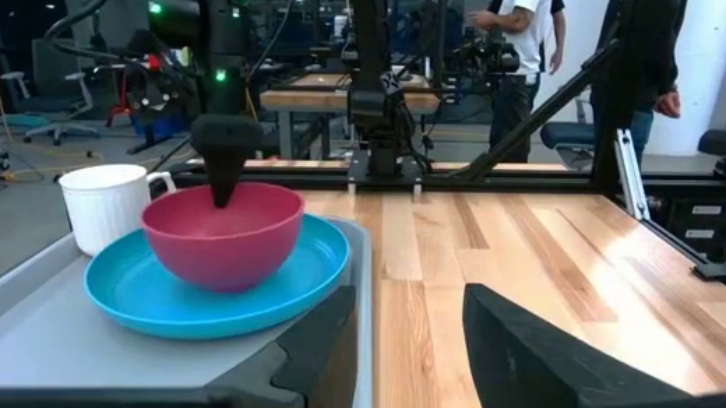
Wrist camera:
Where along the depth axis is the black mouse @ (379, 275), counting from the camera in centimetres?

I don't see a black mouse.

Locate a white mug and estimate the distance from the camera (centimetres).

(102, 204), 51.9 cm

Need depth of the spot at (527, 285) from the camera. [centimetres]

50.0 cm

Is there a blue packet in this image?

no

